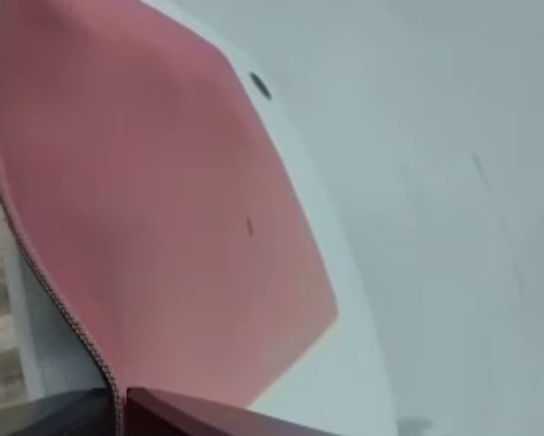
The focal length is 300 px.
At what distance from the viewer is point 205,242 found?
0.20 metres

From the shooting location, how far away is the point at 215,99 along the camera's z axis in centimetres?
35.6

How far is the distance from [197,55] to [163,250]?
323 millimetres

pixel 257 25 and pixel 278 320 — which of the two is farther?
pixel 257 25

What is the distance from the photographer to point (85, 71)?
6.61 inches

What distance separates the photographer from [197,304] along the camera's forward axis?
168 millimetres

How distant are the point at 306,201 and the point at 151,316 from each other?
367 millimetres

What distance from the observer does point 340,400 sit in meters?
0.34

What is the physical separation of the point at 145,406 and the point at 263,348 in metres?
0.16

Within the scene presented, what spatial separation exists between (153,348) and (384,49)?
798mm

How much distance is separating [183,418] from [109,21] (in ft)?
1.02

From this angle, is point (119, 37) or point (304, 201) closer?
point (119, 37)

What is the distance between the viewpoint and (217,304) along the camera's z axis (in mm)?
185

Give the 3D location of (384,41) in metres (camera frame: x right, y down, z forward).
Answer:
(0.284, -0.395, 0.704)

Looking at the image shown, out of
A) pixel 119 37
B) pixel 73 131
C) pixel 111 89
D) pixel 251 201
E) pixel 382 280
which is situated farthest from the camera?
pixel 382 280

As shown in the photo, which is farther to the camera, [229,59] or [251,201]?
[229,59]

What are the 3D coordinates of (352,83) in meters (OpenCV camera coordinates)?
(0.202, -0.308, 0.739)

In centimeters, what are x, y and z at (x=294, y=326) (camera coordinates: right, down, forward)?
(2.5, 10.2, 29.5)

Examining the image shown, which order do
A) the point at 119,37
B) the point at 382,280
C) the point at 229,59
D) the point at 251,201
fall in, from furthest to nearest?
the point at 382,280
the point at 229,59
the point at 251,201
the point at 119,37

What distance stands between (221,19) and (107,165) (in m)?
0.90

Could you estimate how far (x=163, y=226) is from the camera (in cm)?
16.8

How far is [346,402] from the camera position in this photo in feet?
1.17

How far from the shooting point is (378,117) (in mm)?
726
